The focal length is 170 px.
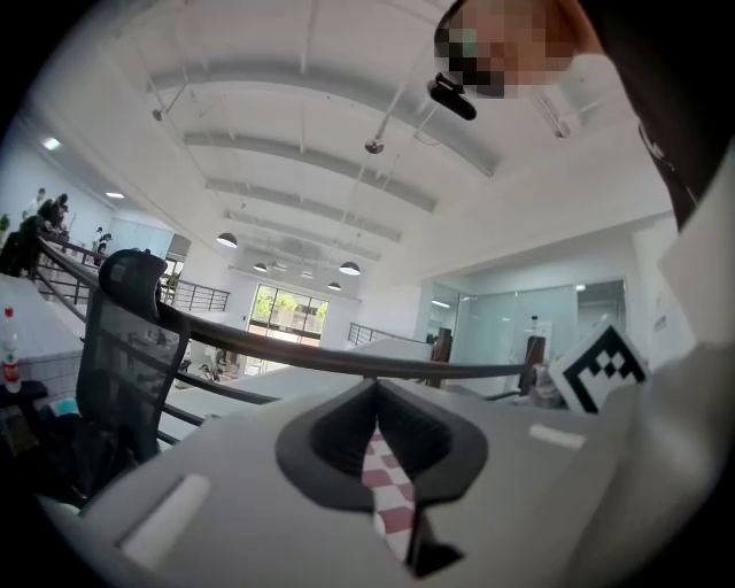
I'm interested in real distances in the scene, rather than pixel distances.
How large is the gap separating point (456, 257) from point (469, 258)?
0.891 ft

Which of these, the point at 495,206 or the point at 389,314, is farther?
the point at 389,314

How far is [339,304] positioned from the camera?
221.08 inches

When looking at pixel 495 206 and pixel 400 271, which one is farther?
pixel 400 271

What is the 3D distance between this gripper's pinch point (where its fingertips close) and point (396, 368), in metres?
0.61

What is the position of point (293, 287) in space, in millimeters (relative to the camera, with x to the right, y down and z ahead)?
(-2582, -215, 5348)

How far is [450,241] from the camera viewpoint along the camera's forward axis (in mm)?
2875

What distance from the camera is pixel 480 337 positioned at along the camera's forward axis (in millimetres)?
3686

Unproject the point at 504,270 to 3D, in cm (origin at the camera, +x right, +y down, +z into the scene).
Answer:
(280.9, -50.9, 316.0)

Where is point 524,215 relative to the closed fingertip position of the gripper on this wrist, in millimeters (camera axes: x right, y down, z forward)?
(1873, -1037, 1525)

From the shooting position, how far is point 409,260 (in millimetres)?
4011

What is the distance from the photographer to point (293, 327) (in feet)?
16.94

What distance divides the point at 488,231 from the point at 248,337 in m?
2.87

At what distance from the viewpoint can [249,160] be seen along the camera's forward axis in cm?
244.3

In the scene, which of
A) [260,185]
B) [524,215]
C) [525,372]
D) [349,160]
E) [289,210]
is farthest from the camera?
[289,210]

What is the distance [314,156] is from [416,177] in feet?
6.10

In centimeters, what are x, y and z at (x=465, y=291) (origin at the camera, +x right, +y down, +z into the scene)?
(231.4, -7.9, 402.0)

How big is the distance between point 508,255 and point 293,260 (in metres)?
5.76

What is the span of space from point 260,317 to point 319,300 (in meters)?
2.01

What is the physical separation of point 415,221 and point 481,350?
3.44 m

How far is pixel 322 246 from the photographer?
5.47 metres

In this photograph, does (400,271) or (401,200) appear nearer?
(401,200)

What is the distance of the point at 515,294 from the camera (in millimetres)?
3145

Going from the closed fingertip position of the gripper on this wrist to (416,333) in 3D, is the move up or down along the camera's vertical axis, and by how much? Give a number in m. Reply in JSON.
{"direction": "down", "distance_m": 0.784}

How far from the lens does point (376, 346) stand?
2160mm

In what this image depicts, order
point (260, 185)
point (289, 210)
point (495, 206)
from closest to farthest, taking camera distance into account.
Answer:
point (495, 206)
point (260, 185)
point (289, 210)

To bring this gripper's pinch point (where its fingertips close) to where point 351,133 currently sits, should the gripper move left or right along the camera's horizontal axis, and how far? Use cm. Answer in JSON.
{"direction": "left", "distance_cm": 32.2}
